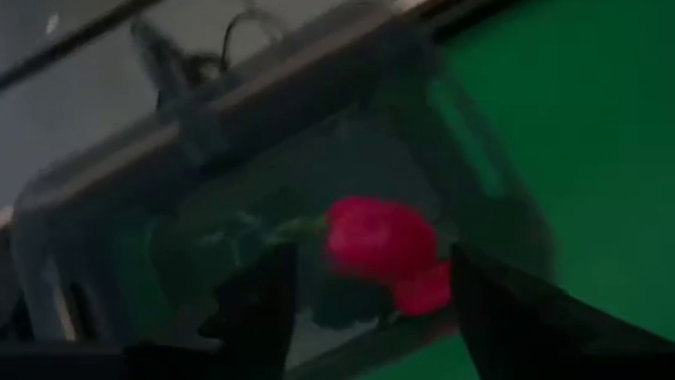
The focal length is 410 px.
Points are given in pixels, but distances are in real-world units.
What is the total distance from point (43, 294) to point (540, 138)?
0.290m

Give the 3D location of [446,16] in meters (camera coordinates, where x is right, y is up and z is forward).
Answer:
(0.066, 0.105, 0.245)

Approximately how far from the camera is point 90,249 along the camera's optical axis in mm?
227

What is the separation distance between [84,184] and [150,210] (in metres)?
0.047

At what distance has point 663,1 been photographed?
0.232 meters

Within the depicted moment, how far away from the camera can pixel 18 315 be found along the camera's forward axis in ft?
0.869

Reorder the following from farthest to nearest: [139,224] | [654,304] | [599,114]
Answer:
[139,224]
[599,114]
[654,304]

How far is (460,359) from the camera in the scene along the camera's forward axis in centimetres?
21.7

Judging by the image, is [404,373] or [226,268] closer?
[404,373]

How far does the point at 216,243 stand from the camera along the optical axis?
251 millimetres

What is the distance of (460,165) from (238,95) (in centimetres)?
12.9

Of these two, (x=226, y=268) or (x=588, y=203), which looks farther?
(x=226, y=268)

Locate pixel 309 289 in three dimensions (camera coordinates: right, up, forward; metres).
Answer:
(-0.016, -0.056, 0.226)

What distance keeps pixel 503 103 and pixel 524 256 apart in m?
0.091

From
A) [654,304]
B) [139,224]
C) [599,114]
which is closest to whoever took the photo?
[654,304]

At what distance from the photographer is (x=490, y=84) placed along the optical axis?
0.244 m

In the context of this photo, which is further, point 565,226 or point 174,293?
point 174,293

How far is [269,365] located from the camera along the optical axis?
0.078 m

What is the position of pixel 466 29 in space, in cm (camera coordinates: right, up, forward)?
(8.1, 10.1, 25.3)

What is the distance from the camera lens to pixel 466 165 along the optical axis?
0.766 feet

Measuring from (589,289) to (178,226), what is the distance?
0.787ft

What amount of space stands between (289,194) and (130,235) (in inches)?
3.93

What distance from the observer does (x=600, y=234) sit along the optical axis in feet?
0.704
